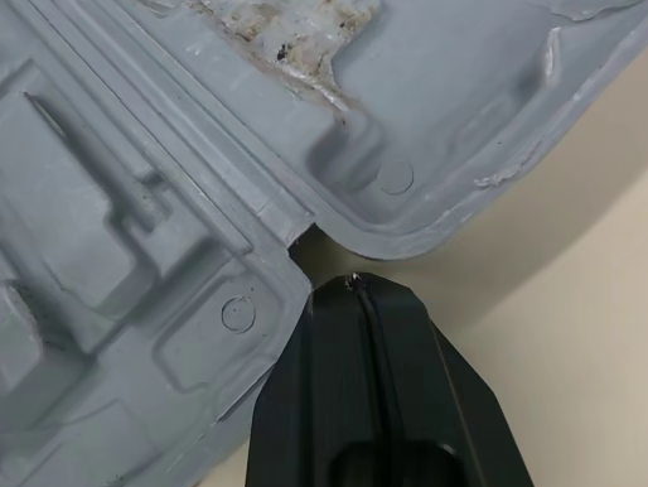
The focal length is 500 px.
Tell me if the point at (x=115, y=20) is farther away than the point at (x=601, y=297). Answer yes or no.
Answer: yes
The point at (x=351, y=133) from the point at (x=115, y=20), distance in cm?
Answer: 6.9 centimetres
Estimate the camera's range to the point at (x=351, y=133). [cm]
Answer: 11.0 centimetres
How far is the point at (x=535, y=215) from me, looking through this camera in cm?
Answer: 10.7 centimetres
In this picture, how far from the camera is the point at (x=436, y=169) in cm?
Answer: 10.4 centimetres
